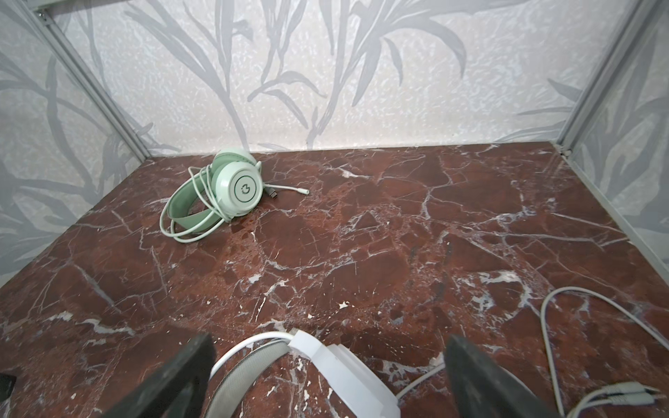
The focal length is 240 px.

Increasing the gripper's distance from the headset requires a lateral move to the right.
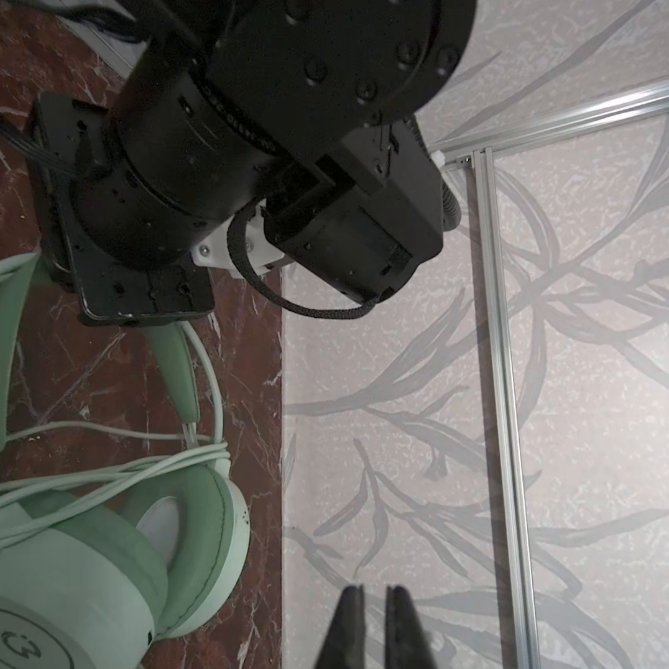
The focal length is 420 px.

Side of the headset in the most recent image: left.
